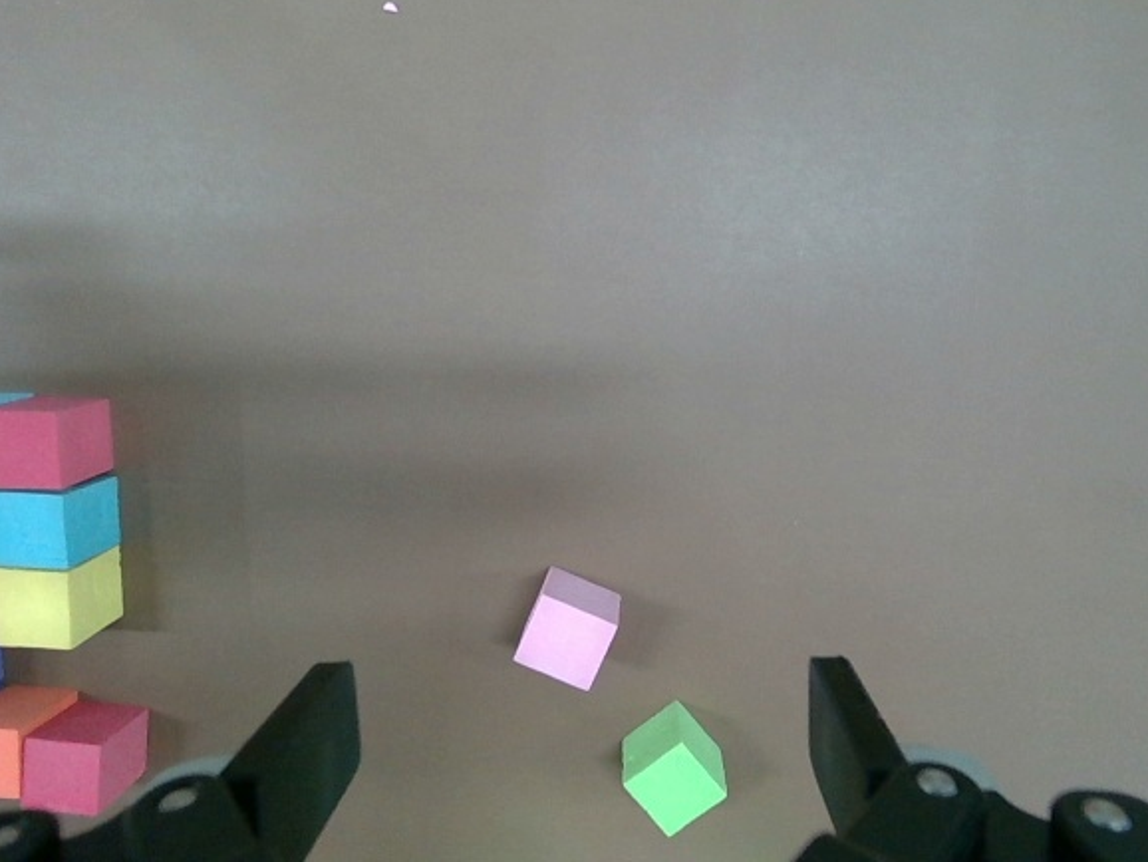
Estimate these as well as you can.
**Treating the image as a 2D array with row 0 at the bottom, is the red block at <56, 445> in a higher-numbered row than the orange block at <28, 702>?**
yes

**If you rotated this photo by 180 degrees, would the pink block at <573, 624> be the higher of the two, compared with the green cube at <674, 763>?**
no

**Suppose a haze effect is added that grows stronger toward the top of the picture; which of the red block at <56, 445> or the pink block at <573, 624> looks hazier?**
the red block

